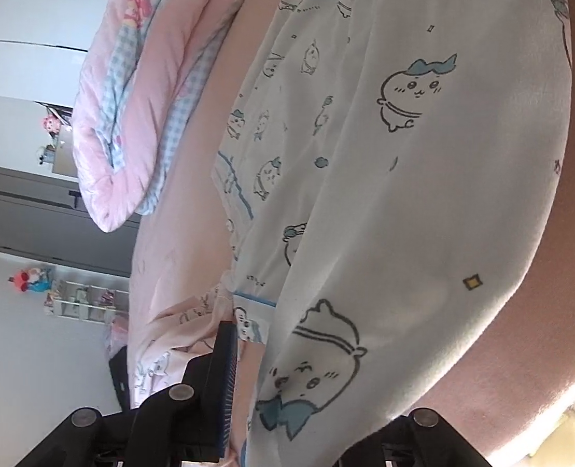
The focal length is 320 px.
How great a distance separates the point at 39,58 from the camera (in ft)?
4.39

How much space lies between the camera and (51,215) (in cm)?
214.8

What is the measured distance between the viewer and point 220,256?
14.39 inches

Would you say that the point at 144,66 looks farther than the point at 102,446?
Yes

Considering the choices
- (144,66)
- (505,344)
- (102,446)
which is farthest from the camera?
(144,66)

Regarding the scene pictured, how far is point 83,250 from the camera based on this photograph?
2.42 meters

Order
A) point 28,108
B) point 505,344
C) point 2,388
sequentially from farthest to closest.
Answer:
point 28,108 > point 2,388 > point 505,344

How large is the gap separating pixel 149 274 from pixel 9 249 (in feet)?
7.85

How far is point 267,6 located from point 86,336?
95.81 inches

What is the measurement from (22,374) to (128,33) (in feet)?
7.02

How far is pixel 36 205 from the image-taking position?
2047 mm

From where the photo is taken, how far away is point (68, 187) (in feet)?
6.95

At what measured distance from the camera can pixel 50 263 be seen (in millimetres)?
2302

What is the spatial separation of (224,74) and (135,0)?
366 mm

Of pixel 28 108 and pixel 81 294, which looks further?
pixel 81 294

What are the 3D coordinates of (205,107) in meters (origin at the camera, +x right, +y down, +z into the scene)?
(-0.179, -0.289, 0.673)

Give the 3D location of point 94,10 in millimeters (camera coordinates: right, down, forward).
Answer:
(-1147, -1431, 1377)

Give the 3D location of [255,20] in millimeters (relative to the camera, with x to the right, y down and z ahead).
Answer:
(-46, -383, 486)

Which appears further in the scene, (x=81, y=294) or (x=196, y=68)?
(x=81, y=294)

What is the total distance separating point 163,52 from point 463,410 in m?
0.83

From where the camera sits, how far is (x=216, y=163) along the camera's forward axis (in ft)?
1.45

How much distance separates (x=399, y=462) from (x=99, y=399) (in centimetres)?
228.7

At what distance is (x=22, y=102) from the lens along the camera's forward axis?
5.159 feet
